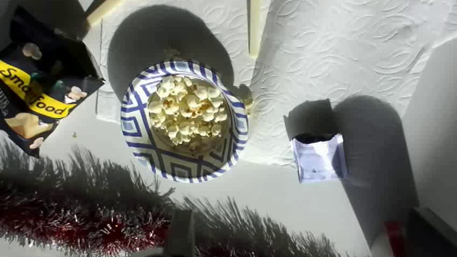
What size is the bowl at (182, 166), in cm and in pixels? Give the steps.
True size ≈ 14.9 cm
Edges: (133, 79), (234, 163)
Size in the image = √((234 - 133)² + (163 - 79)²) = 131 px
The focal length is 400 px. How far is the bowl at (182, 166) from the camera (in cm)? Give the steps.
Depth = focal length · true size / size in the image = 400 · 14.9 / 131 = 45.5 cm
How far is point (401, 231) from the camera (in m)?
0.499
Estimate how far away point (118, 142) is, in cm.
53.2
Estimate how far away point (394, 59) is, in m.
0.428
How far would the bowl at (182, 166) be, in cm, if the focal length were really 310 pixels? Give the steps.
Depth = focal length · true size / size in the image = 310 · 14.9 / 131 = 35.3 cm
